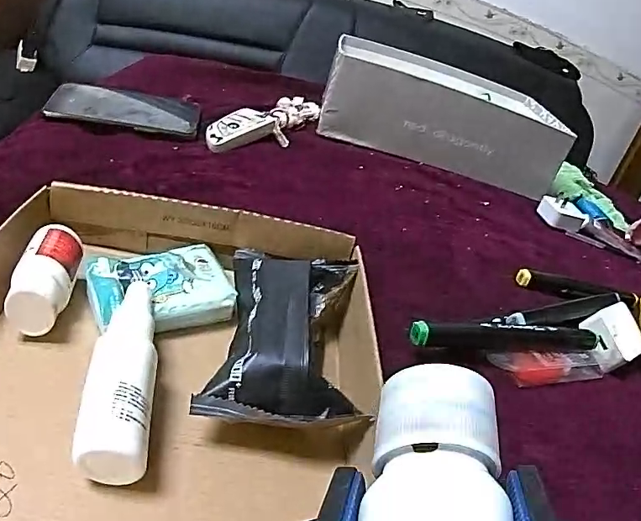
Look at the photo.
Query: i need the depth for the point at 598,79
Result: Around 1630 mm.
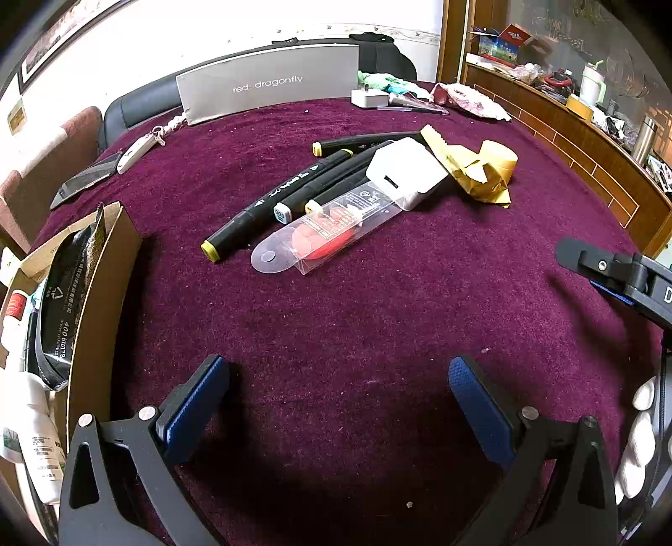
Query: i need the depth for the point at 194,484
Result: Around 73 mm.
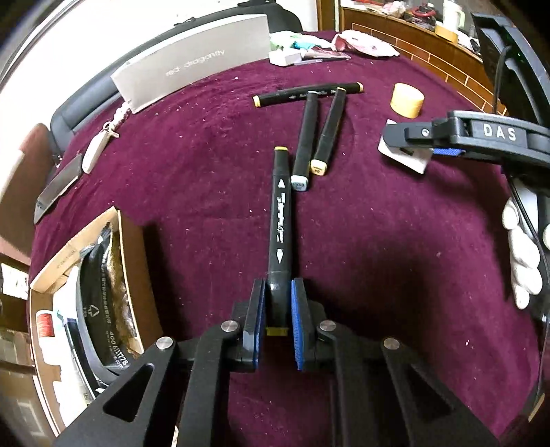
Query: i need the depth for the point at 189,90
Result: Around 268 mm.
